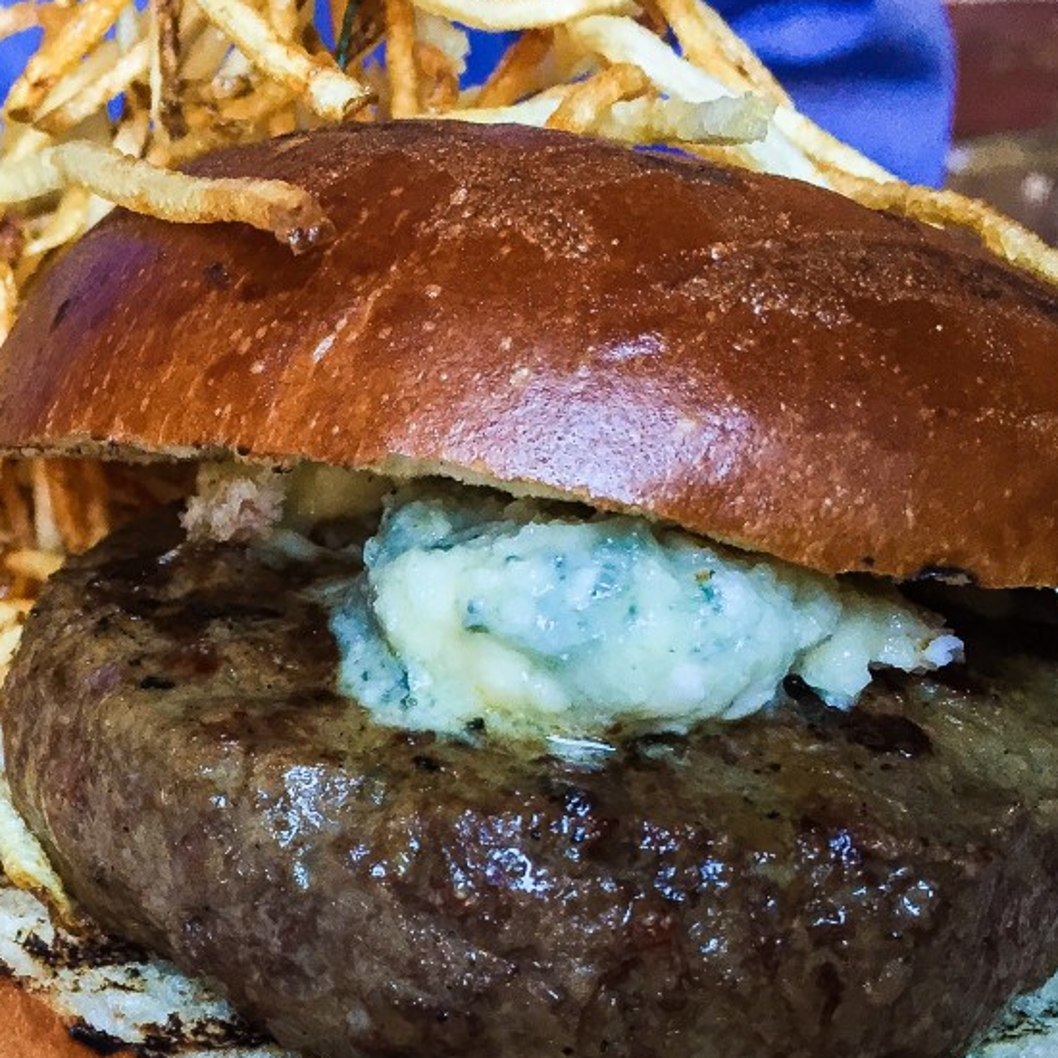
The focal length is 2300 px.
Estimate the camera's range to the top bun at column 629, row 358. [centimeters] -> 19 centimeters
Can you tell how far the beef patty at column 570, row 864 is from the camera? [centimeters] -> 19 centimeters
